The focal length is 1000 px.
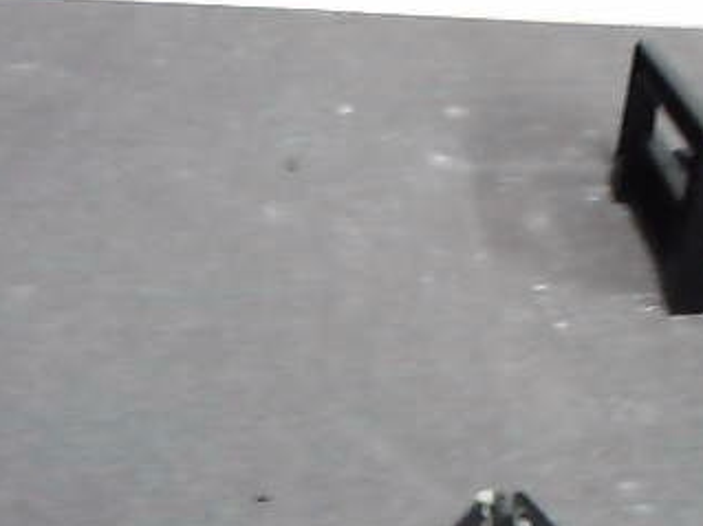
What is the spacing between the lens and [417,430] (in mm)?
333

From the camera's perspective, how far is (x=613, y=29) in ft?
2.477

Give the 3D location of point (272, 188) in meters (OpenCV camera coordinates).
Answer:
(-0.037, -0.036, 0.496)

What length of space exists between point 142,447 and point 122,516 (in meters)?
0.031

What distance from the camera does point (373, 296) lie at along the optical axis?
41.0cm

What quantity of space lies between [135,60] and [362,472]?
0.403 m

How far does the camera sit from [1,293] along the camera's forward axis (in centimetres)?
40.8

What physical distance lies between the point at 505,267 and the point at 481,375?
3.28 inches

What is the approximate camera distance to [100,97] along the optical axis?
59.2 centimetres

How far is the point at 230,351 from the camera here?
14.71 inches

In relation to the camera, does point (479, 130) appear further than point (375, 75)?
No

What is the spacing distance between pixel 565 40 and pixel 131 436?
19.87 inches

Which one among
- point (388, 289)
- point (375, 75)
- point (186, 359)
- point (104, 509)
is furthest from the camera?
point (375, 75)

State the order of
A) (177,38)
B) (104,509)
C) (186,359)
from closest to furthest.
(104,509) → (186,359) → (177,38)

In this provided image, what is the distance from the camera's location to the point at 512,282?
1.380 feet

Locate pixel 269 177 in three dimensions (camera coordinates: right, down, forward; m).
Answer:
(-0.039, -0.042, 0.507)

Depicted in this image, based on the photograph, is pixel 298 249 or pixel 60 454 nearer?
pixel 60 454

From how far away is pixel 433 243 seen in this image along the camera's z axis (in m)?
0.452

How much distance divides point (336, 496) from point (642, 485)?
0.321ft

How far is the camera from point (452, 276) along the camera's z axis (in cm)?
42.6

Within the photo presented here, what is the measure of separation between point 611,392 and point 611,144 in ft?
0.796

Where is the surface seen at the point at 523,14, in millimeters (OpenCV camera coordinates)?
(132, -192, 772)

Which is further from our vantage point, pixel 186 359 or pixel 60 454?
pixel 186 359
